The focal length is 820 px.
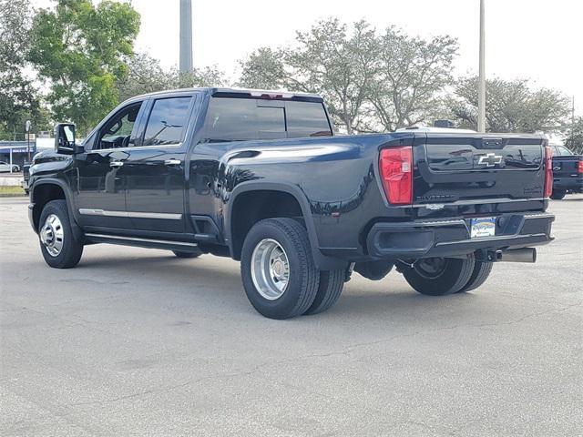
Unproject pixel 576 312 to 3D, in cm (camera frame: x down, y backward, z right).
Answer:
(80, -695, 242)

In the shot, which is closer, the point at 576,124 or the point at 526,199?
the point at 526,199

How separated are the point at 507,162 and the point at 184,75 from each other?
45206 millimetres

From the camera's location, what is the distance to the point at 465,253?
21.0 feet

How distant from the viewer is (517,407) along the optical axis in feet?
14.4

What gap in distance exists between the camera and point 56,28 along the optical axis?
39750 millimetres

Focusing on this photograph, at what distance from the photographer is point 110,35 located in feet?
133

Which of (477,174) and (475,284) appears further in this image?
(475,284)

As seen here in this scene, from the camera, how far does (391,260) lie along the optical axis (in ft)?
21.2

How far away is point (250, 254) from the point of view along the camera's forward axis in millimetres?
6895

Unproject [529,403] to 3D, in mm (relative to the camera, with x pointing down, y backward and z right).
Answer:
(1011, -4453, 1299)

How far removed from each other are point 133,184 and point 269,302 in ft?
8.20

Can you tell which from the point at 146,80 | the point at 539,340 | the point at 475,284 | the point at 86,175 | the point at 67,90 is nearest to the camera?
the point at 539,340

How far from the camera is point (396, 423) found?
414cm

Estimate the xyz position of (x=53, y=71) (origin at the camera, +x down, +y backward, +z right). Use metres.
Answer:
(-7.20, -39.97, -11.66)

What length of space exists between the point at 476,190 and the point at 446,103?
127 ft

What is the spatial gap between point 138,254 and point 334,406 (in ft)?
24.4

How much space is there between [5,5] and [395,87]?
20.2 m

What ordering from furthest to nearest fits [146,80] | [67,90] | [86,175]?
[146,80] → [67,90] → [86,175]

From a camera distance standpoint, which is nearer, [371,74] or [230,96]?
[230,96]

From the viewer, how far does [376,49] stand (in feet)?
140

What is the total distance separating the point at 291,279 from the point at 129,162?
9.33 feet

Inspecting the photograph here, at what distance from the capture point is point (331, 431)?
158 inches
